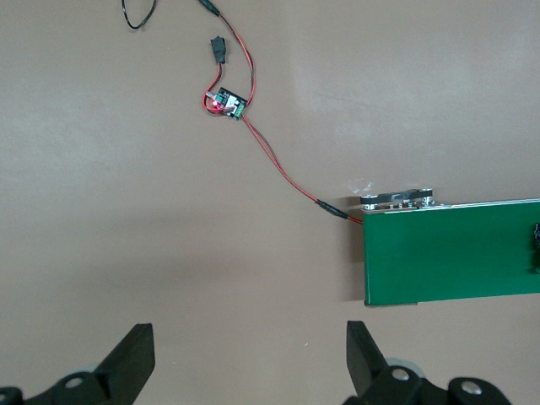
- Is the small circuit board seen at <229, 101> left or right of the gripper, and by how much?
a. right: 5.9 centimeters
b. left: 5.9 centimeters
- b. left: 5.9 centimeters
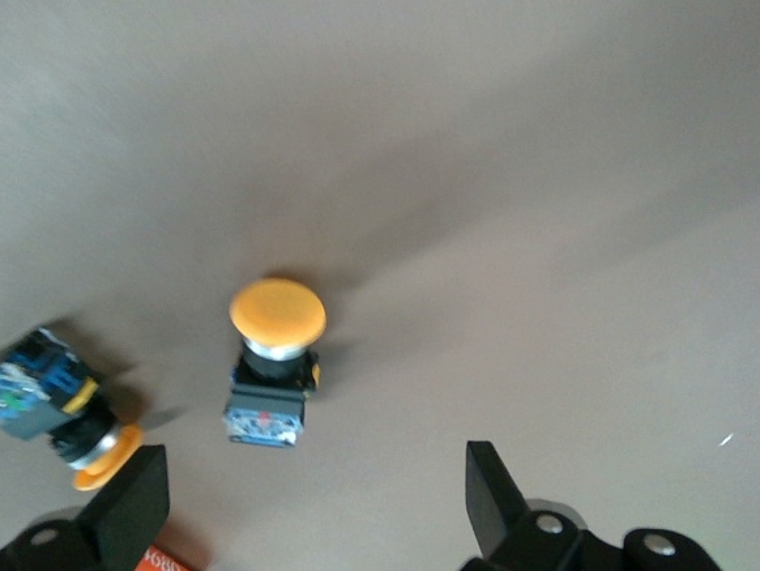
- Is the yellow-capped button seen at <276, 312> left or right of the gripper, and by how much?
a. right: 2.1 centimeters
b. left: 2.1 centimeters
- b. left: 2.1 centimeters
